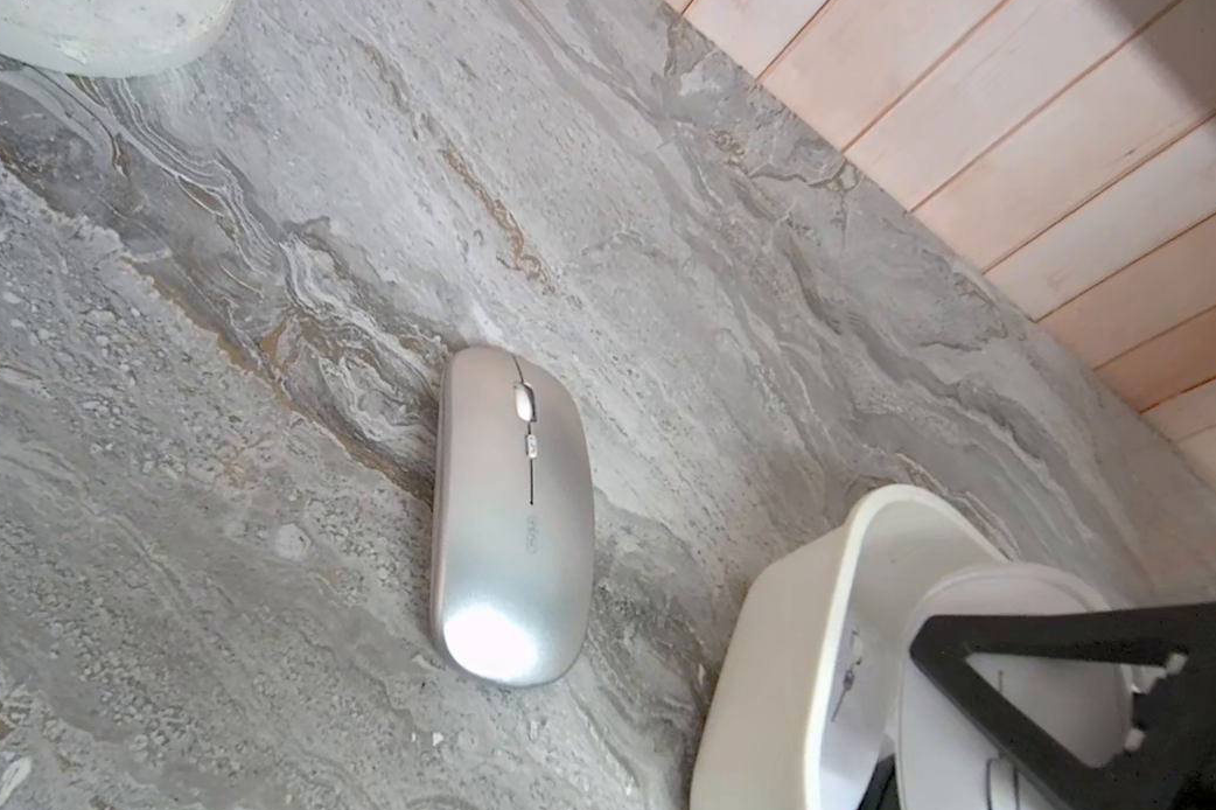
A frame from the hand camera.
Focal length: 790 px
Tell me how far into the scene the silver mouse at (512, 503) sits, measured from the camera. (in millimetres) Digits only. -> 245
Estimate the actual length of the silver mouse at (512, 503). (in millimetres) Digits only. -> 105
